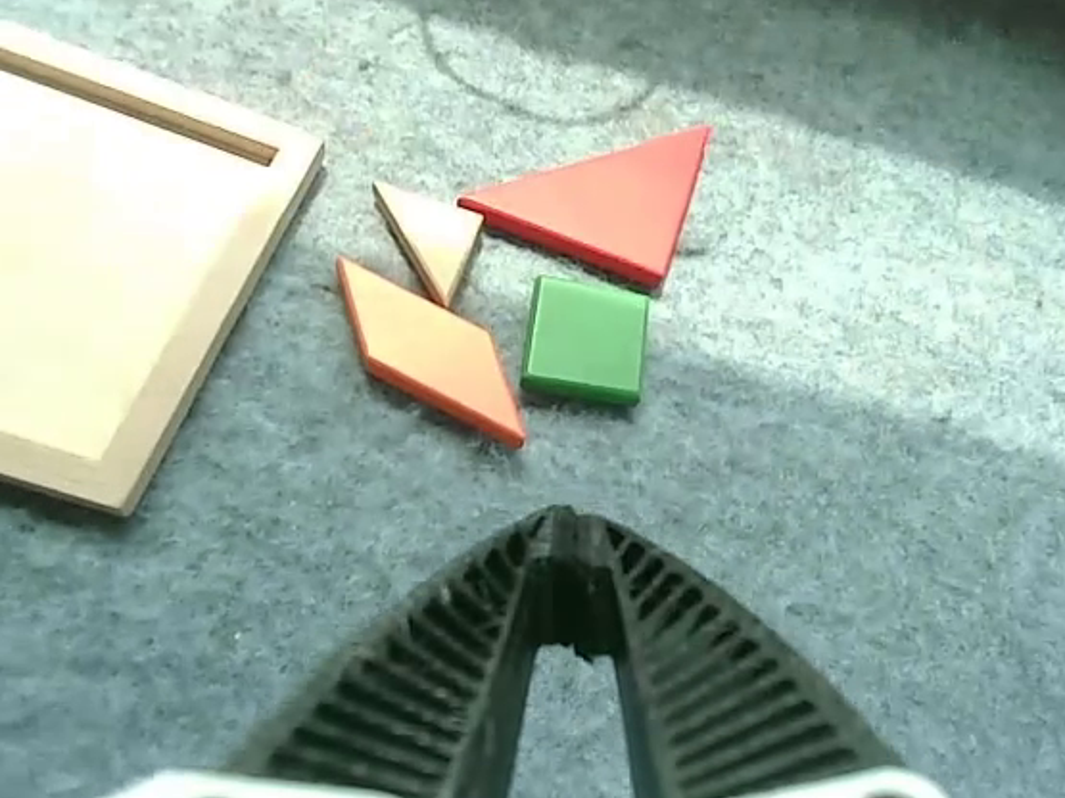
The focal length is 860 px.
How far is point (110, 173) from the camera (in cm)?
24.4
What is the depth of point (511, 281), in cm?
26.8
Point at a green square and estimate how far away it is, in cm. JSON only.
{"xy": [586, 342], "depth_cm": 25.6}
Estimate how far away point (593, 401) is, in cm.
25.8
